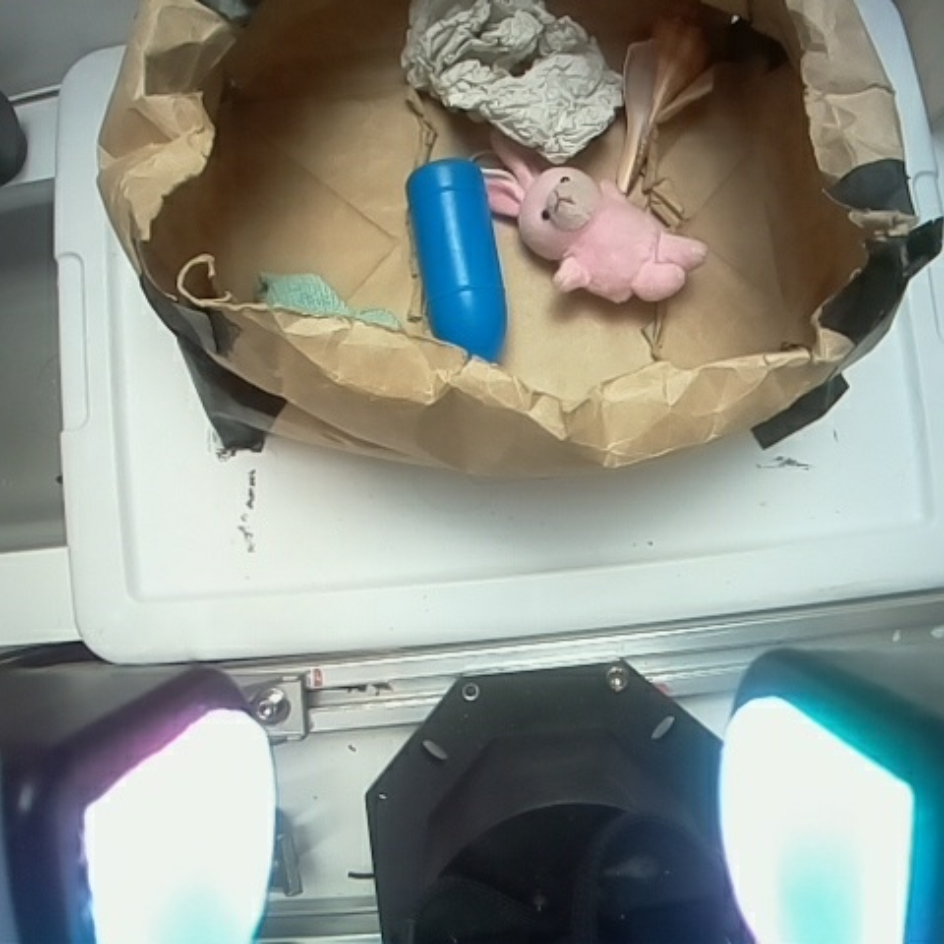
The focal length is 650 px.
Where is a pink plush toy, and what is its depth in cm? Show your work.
Position in the image: (614, 250)
Edges: (486, 170), (673, 294)
Size in the image = √((673 - 486)² + (294 - 170)²) = 224 px
Actual size ≈ 9.8 cm
Depth = focal length · actual size / size in the image = 650 · 9.8 / 224 = 28.4 cm
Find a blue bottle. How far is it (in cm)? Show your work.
Position in the image: (457, 256)
Edges: (419, 269), (496, 255)
Size in the image = √((496 - 419)² + (269 - 255)²) = 78 px
Actual size ≈ 3.2 cm
Depth = focal length · actual size / size in the image = 650 · 3.2 / 78 = 26.7 cm
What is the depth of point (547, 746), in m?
0.231
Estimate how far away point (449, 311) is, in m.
0.260
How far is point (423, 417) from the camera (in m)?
0.180
